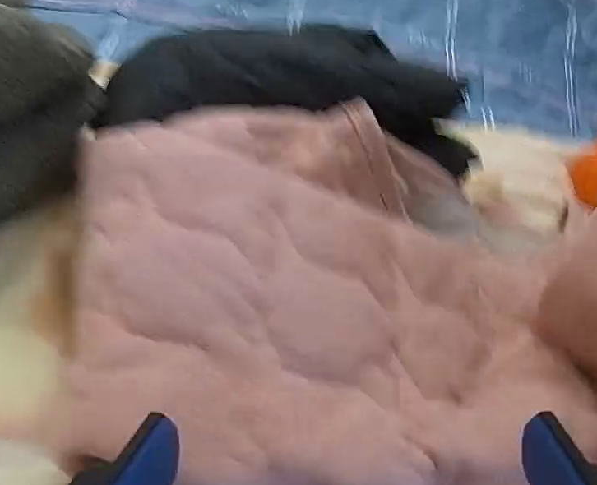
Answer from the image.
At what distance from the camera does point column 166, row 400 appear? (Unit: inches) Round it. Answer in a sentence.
I'd say 6 inches.
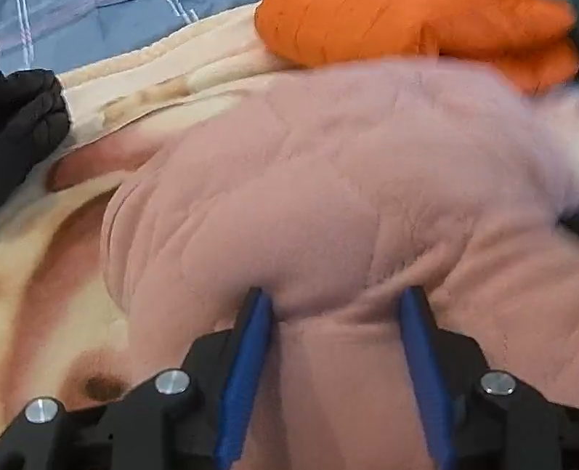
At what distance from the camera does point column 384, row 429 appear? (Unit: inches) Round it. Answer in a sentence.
I'd say 4 inches.
